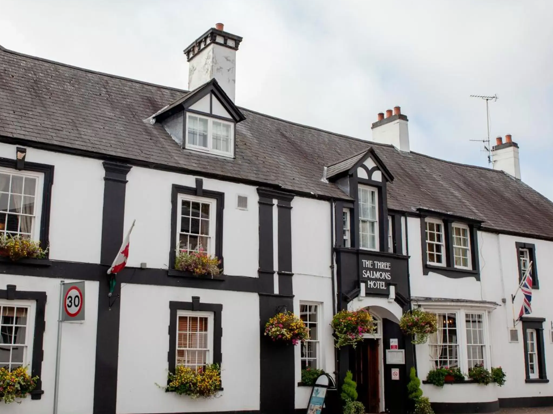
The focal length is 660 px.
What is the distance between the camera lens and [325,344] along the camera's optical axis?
18.1 m

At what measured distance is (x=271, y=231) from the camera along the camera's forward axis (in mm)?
17824

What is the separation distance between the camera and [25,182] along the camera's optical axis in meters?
14.3

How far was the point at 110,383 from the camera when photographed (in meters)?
14.3

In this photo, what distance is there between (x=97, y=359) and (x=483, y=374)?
1234 cm

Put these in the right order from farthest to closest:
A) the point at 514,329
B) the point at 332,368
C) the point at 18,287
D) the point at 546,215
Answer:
the point at 546,215
the point at 514,329
the point at 332,368
the point at 18,287

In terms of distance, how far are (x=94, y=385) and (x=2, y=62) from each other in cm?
903

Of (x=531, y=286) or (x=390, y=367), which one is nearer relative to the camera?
(x=390, y=367)

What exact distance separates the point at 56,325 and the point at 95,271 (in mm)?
1506

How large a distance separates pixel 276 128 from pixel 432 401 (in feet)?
33.5

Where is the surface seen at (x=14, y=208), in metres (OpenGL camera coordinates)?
(-5.76, -0.02, -14.04)

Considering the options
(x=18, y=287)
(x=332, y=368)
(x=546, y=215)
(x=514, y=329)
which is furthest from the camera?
(x=546, y=215)

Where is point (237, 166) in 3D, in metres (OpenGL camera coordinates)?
(-1.07, 1.13, -18.15)

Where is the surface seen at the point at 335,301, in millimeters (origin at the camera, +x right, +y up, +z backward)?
(1642, -2672, -18603)

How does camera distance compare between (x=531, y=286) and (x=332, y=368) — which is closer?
(x=332, y=368)

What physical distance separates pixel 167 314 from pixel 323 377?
15.1 ft

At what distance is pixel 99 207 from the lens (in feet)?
49.3

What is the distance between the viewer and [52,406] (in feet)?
44.1

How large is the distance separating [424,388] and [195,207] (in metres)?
9.17

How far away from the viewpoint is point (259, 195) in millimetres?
17860

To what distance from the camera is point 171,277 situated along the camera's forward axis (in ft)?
51.5

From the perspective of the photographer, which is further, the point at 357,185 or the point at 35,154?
the point at 357,185

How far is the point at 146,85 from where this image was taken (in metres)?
20.4
